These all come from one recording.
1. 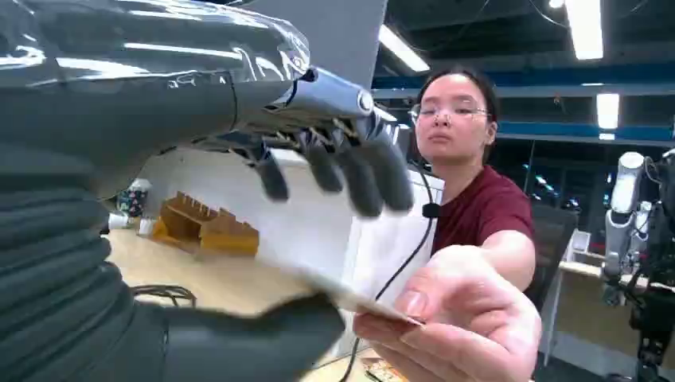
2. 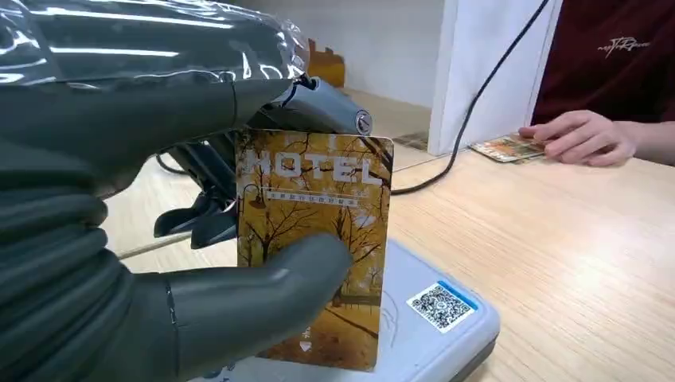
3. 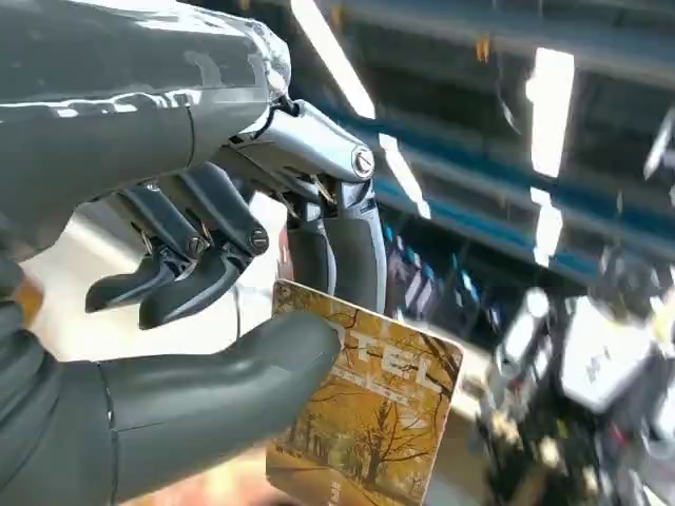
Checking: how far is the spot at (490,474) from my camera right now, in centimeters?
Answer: The depth is 193.2 centimetres.
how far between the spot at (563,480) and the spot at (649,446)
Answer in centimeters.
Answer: Roughly 34.6 centimetres in a straight line.
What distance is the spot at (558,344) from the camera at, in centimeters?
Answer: Somewhere near 188.0 centimetres.
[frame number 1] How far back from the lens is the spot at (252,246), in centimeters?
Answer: The camera is 82.2 centimetres from the spot at (252,246).
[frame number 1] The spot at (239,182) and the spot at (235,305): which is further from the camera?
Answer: The more distant is the spot at (239,182).
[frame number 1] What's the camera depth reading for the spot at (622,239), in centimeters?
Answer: I'd say 160.7 centimetres.
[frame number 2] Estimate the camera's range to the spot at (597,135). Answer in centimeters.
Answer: The camera is 42.2 centimetres from the spot at (597,135).
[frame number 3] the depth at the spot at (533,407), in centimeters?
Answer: 190.2 centimetres or so.
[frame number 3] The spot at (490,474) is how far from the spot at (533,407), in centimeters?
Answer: Roughly 34.8 centimetres.
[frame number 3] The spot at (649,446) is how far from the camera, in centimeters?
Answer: Somewhere near 168.6 centimetres.
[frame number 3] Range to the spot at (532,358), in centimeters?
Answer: Maybe 193.0 centimetres.
